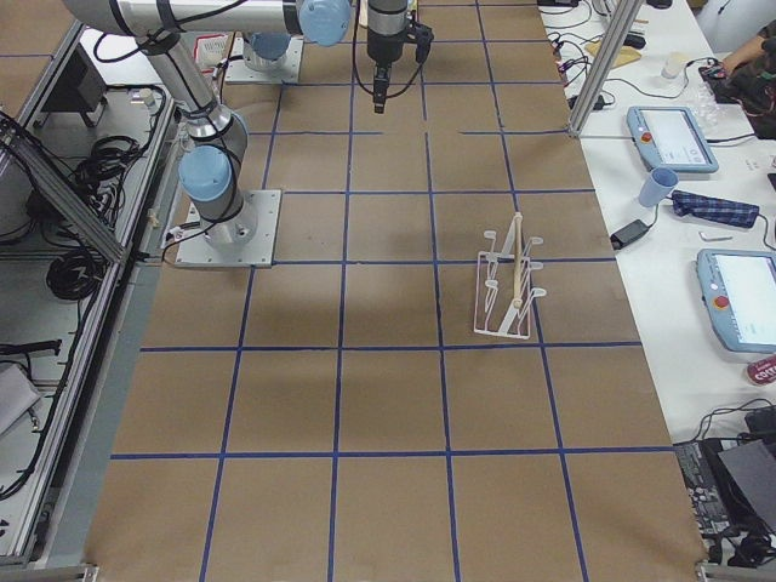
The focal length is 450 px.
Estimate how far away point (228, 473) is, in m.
0.928
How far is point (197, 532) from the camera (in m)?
0.874
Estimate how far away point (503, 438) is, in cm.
95.5
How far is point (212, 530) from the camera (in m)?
0.875
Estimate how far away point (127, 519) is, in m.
0.886
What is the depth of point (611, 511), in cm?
88.6
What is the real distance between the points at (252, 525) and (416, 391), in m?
0.425
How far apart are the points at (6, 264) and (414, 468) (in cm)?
205.0
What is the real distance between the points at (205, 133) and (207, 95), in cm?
8.9
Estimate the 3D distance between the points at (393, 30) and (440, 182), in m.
0.517
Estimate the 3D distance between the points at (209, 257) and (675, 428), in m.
1.215
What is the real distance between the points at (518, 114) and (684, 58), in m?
0.715
